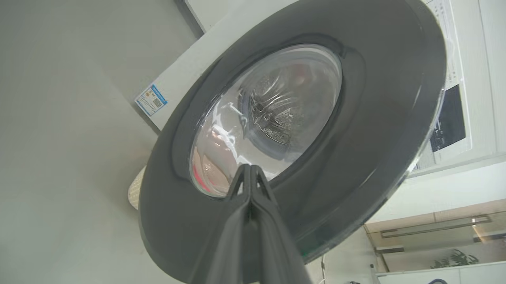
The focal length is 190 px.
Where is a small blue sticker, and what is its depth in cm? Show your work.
Location: (151, 99)
Edge pixels: (143, 91), (158, 109)
Apparent span = sqrt((158 - 143)^2 + (109 - 91)^2) = 23 px
Physical span: about 6.8 cm
Depth = focal length * physical span / apparent span = 190 * 6.8 / 23 = 56.2 cm
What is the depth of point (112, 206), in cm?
46.5
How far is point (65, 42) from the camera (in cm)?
46.6
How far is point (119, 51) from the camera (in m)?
0.597
